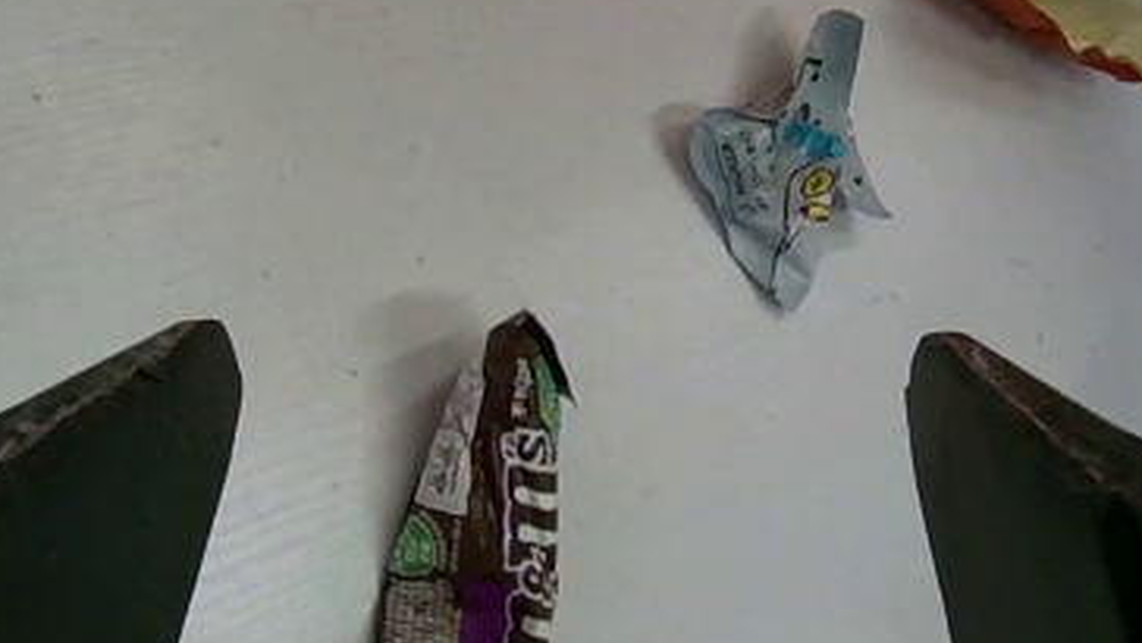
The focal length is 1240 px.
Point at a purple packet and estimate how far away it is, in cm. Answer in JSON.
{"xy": [469, 591], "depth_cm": 31.3}
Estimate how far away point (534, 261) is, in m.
0.37
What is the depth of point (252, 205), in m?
0.31
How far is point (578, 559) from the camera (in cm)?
36.3
